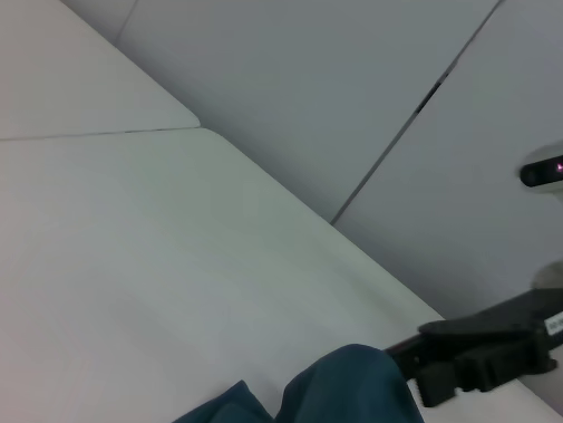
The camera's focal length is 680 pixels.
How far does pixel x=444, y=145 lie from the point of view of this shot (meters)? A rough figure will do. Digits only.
0.78
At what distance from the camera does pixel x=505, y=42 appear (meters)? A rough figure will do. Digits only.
0.74
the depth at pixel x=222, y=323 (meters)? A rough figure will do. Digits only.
0.50
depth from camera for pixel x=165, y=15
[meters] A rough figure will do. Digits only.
0.89
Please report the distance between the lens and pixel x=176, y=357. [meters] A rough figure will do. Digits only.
0.44
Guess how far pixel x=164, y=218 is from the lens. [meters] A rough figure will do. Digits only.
0.59
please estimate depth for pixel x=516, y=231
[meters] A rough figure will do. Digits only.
0.77
